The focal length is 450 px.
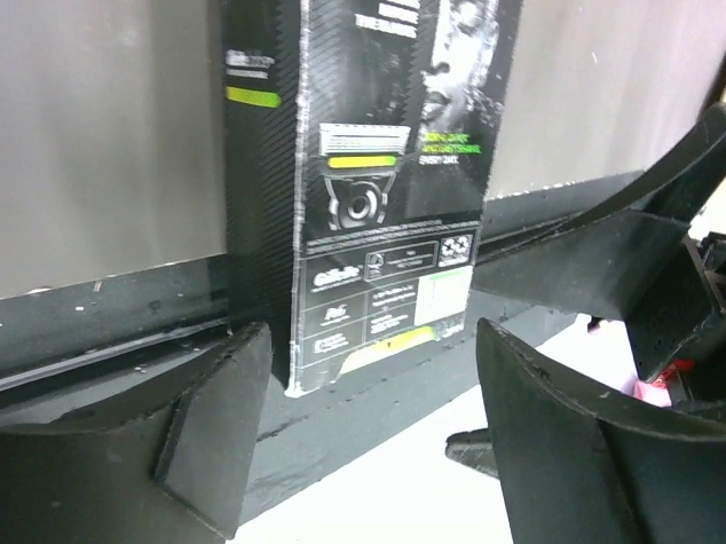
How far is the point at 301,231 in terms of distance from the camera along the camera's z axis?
13.7cm

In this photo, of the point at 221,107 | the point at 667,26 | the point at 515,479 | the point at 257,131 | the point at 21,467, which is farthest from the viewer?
the point at 667,26

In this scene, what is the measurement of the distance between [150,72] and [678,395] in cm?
22.3

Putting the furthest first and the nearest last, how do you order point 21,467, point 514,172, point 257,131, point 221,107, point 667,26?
point 667,26 > point 514,172 > point 221,107 > point 257,131 > point 21,467

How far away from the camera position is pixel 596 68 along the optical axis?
1.036 ft

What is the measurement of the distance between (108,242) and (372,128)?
9.8cm

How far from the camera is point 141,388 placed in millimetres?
90

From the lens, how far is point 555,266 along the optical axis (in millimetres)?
196

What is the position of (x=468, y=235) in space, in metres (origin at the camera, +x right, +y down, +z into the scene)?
(0.046, -0.016, 0.195)

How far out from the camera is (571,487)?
7.5 centimetres

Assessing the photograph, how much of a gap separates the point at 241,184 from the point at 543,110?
0.737 ft

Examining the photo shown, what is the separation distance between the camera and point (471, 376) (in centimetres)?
34.4

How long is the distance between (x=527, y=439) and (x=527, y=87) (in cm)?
24.0

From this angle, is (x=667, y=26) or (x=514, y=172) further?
(x=667, y=26)

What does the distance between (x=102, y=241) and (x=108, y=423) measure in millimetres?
105

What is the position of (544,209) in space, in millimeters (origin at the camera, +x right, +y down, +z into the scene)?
(146, -51, 356)

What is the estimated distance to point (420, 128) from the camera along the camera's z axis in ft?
0.504

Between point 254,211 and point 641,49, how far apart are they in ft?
1.190

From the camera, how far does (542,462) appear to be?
0.088 m

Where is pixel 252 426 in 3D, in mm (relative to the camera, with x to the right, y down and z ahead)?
(-32, 44, 128)

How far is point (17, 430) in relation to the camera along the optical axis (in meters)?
0.047

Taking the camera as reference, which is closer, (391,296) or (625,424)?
(625,424)

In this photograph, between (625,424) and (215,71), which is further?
(215,71)
